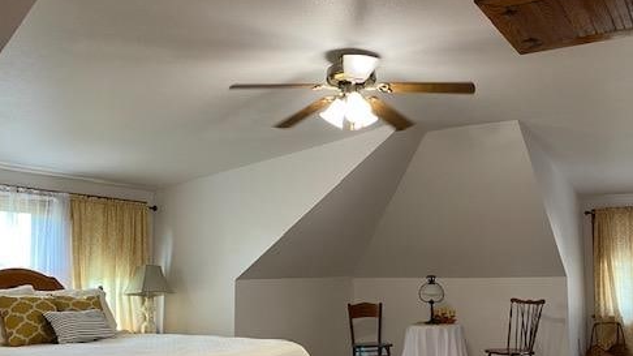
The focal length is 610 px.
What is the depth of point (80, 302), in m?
4.543
